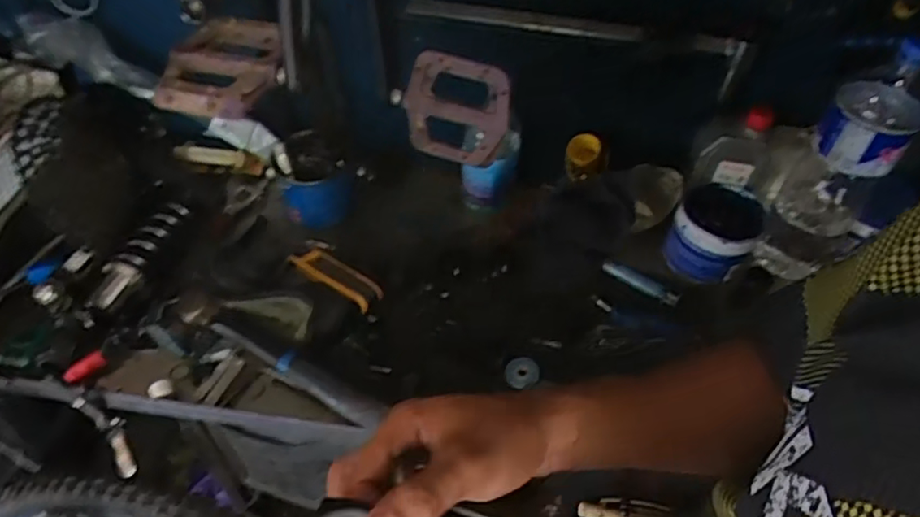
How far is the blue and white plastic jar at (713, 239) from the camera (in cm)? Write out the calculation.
Edges: (730, 187), (695, 281)
Real span ≈ 12.6 cm
Span in the image = √((730 − 695)² + (281 − 187)²) = 100 px
Focal length ≈ 620 px
Depth = focal length × real span / span in the image = 620 × 12.6 / 100 = 78.1 cm
